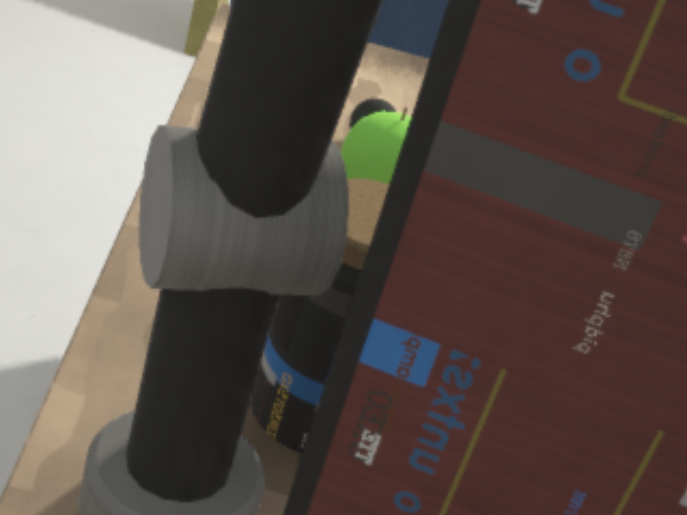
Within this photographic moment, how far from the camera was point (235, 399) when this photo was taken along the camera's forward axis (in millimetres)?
490

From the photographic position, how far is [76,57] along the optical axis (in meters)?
2.29

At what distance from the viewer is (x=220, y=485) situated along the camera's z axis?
52.6 cm

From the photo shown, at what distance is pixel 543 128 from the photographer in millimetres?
343

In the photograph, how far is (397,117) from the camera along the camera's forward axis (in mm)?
819
